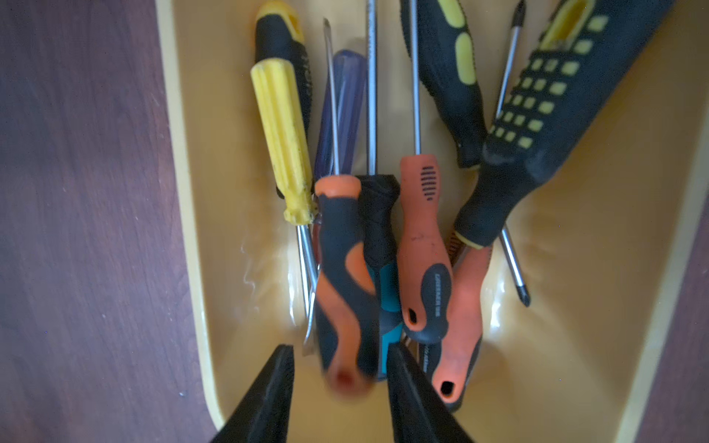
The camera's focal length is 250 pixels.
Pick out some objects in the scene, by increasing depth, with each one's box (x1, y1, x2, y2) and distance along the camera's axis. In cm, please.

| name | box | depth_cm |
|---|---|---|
| black and yellow screwdriver | [455, 0, 673, 248] | 7.5 |
| yellow plastic bin | [157, 0, 709, 443] | 9.6 |
| yellow screwdriver | [251, 58, 317, 285] | 9.9 |
| black and yellow screwdriver | [400, 0, 530, 306] | 10.7 |
| orange and black screwdriver | [397, 0, 452, 343] | 11.1 |
| black and yellow screwdriver | [255, 0, 316, 318] | 11.3 |
| purple screwdriver | [312, 49, 367, 263] | 11.9 |
| teal and black screwdriver | [357, 0, 403, 380] | 12.1 |
| orange and black screwdriver | [419, 247, 492, 411] | 12.7 |

